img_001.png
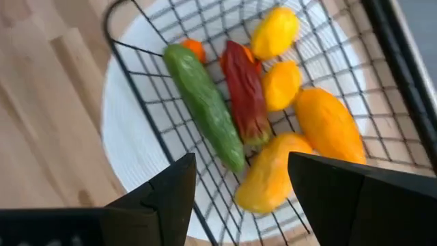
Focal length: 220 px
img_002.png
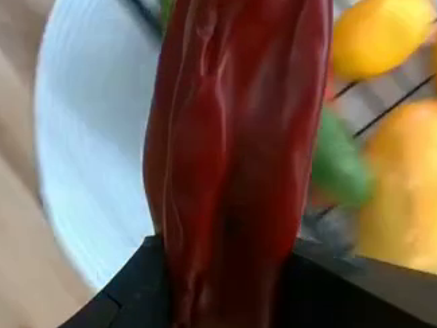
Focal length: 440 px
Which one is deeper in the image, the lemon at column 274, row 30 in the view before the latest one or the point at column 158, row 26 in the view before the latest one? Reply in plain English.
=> The point at column 158, row 26 in the view before the latest one is the more distant one.
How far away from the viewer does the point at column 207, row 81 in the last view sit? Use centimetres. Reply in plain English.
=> Roughly 8.1 centimetres from the viewpoint.
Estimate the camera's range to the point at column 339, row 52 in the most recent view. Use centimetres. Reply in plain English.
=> 27.9 centimetres, roughly.
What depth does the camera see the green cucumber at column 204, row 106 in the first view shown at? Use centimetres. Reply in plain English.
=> 24.9 centimetres or so.
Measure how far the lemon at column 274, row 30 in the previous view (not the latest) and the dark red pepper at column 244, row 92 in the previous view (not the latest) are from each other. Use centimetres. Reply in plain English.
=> Close to 8.2 centimetres.
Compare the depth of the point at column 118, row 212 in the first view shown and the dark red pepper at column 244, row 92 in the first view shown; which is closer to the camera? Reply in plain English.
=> The point at column 118, row 212 in the first view shown is nearer.
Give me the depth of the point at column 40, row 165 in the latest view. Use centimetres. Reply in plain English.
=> The depth is 29.7 centimetres.
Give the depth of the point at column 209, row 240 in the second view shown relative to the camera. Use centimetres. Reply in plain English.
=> Its depth is about 8.4 centimetres.
